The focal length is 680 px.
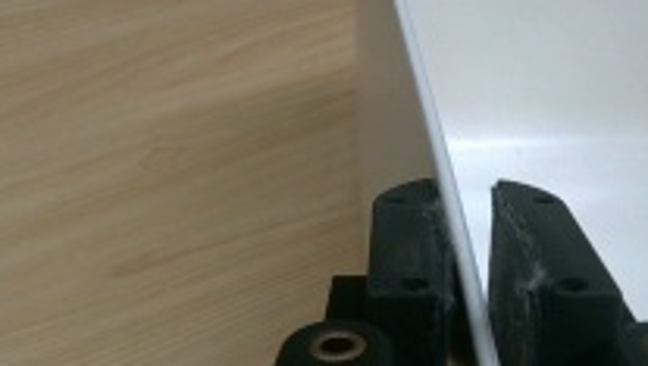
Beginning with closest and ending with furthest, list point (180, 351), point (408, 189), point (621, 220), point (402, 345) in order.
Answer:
point (402, 345)
point (408, 189)
point (180, 351)
point (621, 220)

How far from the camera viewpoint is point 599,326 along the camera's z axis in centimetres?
7.2

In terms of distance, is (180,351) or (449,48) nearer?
(180,351)

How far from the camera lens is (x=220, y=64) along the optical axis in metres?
0.375

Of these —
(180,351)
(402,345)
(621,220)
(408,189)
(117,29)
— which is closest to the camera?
(402,345)

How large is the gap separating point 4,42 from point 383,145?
0.961ft

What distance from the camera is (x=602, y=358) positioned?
2.83 inches

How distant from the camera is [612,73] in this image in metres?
0.297

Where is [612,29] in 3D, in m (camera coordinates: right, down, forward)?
(0.126, -0.067, 0.288)

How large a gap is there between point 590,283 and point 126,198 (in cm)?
25.6

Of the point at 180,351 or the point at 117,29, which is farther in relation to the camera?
the point at 117,29

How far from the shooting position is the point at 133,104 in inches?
13.82

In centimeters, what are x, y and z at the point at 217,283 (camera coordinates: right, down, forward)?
(-4.0, 3.9, 26.7)

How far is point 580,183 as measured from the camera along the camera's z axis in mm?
291

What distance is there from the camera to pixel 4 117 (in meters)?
0.346

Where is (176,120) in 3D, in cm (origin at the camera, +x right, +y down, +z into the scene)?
(-7.0, -3.0, 34.2)

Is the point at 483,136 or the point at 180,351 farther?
the point at 483,136

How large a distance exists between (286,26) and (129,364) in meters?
0.227

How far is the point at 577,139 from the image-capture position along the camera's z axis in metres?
0.308

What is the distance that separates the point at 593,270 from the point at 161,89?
311 millimetres

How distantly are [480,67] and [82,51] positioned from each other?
0.219m

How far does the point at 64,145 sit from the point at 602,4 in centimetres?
24.9

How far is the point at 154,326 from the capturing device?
0.254m
